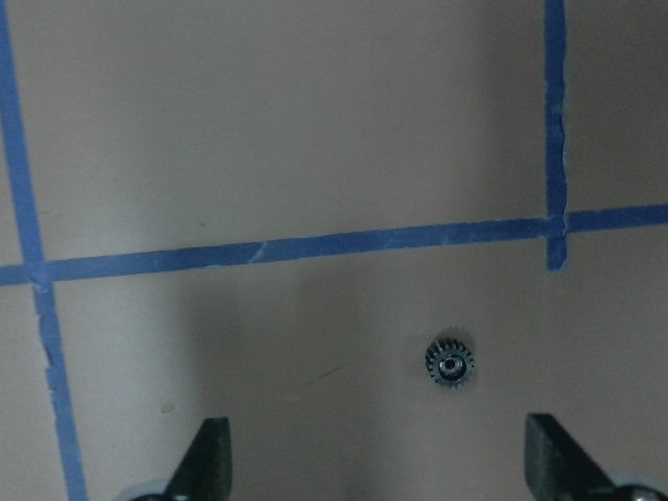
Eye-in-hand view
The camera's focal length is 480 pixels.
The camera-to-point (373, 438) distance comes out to 24.2 centimetres.
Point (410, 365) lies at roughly 23.7 centimetres from the camera.
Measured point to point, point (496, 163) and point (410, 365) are 10.4 centimetres apart.
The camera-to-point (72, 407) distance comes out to 23.8 centimetres.
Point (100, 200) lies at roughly 22.3 centimetres from the camera.
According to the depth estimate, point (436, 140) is 22.1 centimetres from the camera.
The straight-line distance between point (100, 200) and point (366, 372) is 14.9 centimetres.
